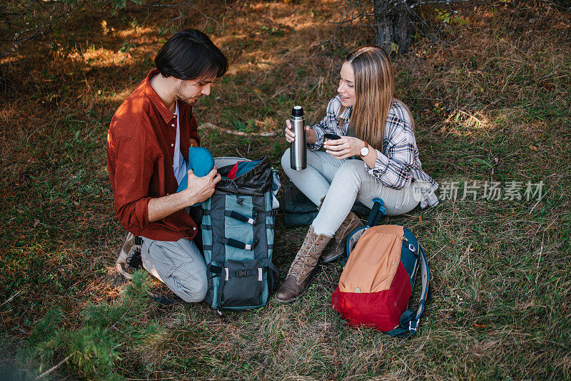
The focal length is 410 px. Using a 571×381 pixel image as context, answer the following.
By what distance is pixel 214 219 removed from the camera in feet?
9.34

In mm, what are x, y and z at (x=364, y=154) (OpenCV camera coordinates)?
(523, -241, 2746)

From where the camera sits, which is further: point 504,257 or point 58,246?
point 58,246

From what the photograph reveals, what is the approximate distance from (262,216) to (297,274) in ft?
1.54

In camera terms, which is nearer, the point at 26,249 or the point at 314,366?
the point at 314,366

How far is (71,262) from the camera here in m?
3.21

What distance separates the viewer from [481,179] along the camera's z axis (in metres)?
3.42

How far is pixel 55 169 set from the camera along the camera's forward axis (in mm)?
4105

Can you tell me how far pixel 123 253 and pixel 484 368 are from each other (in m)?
2.47

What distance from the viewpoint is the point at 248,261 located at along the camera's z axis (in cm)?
279

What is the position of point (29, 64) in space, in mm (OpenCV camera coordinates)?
(-3186, -1564, 5156)

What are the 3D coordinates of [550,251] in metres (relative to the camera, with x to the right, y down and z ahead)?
(1.74, 0.40, 2.71)

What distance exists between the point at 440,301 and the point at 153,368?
177cm

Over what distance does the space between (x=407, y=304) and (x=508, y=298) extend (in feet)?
2.01

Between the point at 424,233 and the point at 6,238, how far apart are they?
10.8 feet

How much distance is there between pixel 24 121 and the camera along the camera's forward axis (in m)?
4.54

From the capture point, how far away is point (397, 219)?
10.7 feet

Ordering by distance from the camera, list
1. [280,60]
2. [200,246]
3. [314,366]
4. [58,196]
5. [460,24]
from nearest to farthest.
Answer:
1. [314,366]
2. [200,246]
3. [58,196]
4. [460,24]
5. [280,60]

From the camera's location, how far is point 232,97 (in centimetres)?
493

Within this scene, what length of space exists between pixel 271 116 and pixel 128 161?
249 centimetres

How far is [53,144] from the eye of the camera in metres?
4.33

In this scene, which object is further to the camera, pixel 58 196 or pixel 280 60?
pixel 280 60

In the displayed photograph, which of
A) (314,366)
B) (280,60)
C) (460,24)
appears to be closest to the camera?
(314,366)
